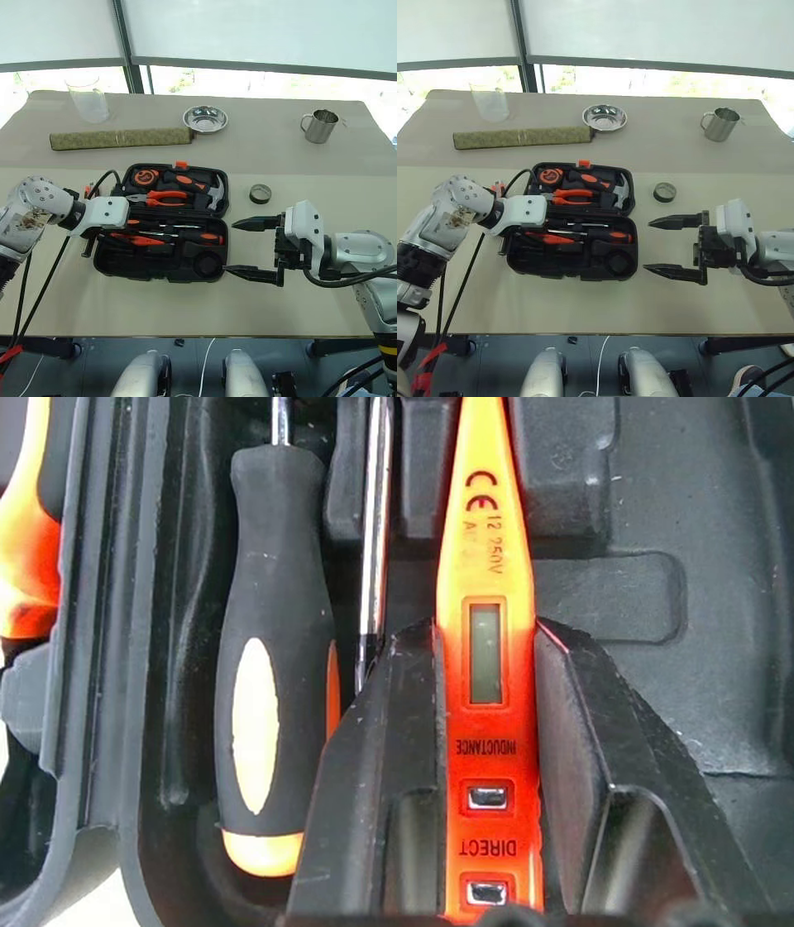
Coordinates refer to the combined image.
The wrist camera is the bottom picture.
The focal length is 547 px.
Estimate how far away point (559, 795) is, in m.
0.074
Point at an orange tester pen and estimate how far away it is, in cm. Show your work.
Position in the image: (485, 621)
Edges: (437, 604), (532, 601)
Apparent size = √((532 - 437)² + (604 - 601)²) = 95 px
Physical size ≈ 1.6 cm
Distance from the camera = focal length × physical size / apparent size = 547 × 1.6 / 95 = 9.2 cm
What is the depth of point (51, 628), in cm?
10.4
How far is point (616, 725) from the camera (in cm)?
6.7
